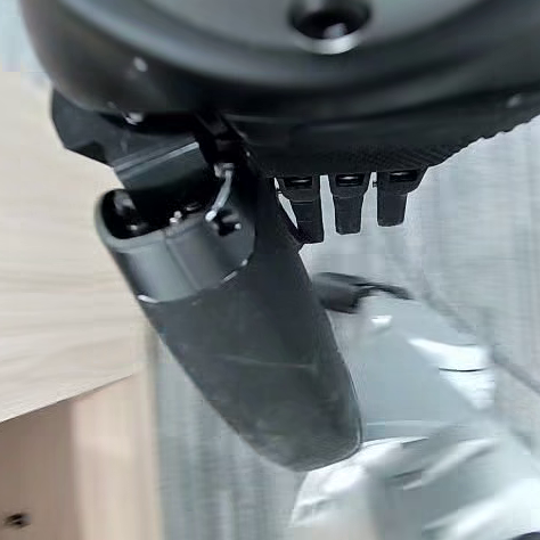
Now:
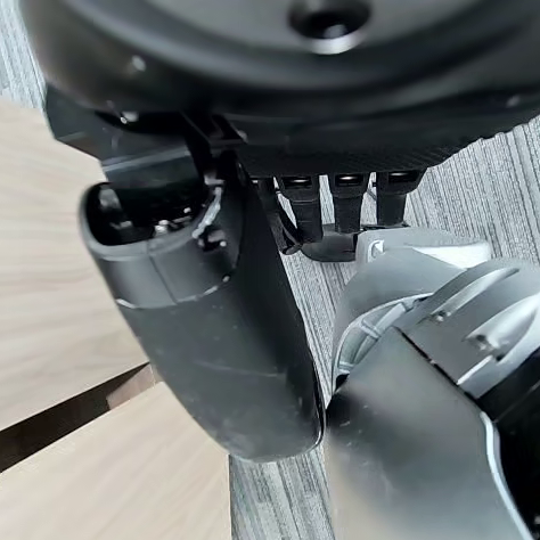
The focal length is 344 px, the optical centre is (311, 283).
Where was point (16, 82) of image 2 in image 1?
hidden
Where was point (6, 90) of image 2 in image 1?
hidden
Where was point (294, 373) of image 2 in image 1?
on the gripper
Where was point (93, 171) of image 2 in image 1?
hidden
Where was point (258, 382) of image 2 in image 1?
on the gripper
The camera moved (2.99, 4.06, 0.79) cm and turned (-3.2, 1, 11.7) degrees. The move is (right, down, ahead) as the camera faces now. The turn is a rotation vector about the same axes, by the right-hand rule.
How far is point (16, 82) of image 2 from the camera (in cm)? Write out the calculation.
In image 1: hidden, so can't triangulate
Depth by eye: about 65.3 cm
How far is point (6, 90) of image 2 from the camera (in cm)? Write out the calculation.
In image 1: hidden, so can't triangulate
Depth by eye: about 66.0 cm
